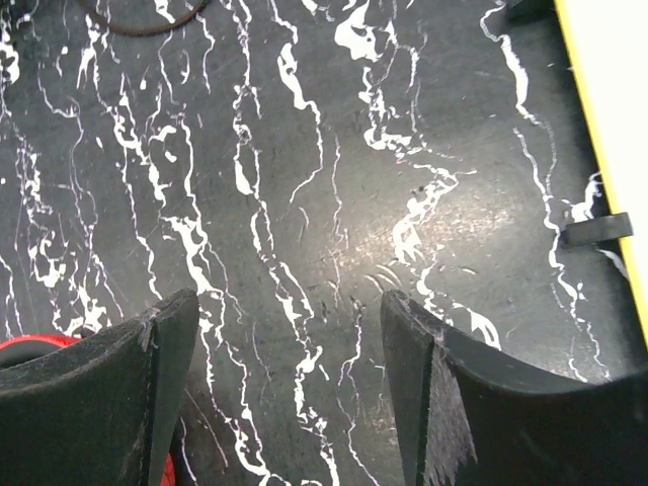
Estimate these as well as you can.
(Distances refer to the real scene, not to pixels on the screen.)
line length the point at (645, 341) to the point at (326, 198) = 0.209 m
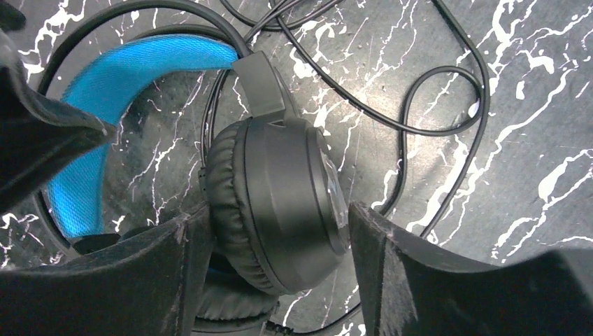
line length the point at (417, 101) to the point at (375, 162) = 0.049 m
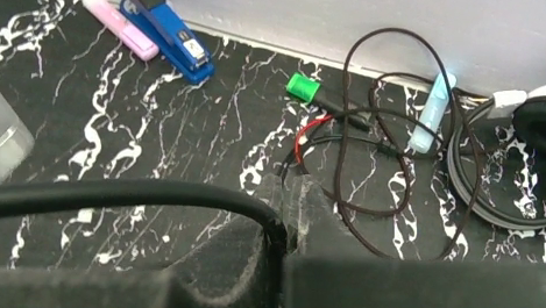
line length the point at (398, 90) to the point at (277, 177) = 0.192 m
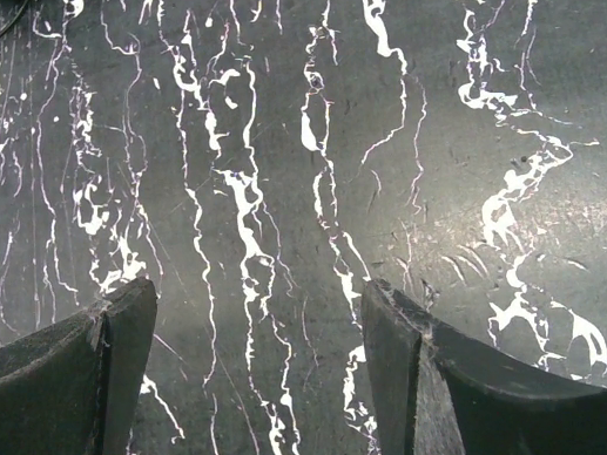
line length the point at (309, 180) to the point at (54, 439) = 0.256 m
